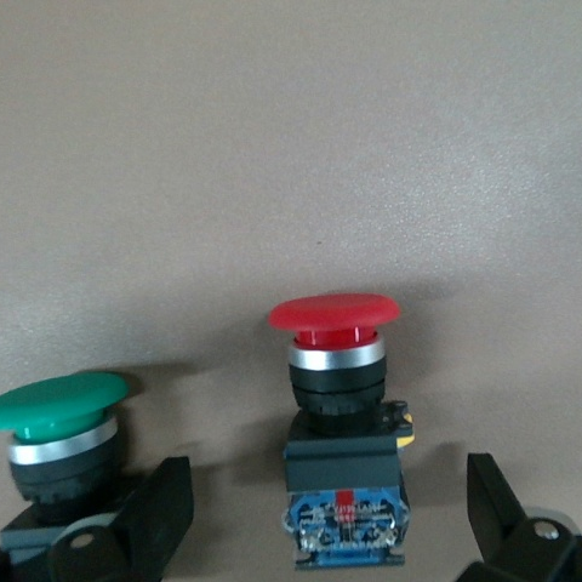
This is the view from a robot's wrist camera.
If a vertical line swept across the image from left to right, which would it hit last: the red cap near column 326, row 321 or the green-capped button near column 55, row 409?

The red cap.

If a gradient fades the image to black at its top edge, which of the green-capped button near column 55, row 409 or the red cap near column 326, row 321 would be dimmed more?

The red cap.

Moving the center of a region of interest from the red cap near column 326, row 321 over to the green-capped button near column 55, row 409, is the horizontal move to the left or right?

Left.

